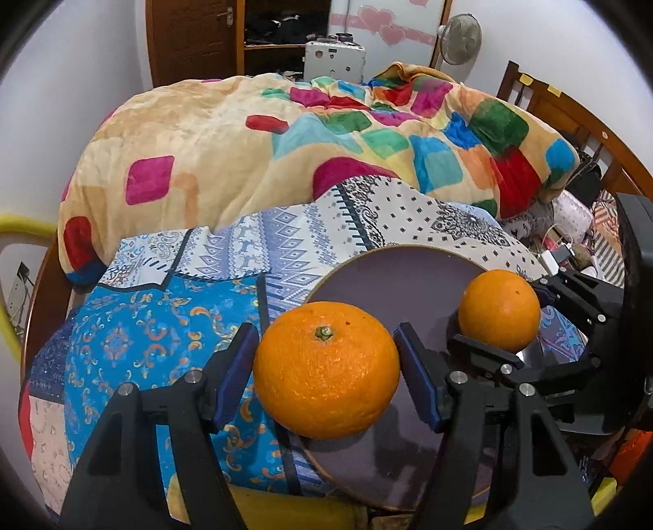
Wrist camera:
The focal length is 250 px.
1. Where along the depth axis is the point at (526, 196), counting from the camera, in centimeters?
41.2 centimeters
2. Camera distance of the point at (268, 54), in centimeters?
134.9 centimeters
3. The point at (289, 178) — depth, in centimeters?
30.9 centimeters
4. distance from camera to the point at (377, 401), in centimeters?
8.4 centimeters
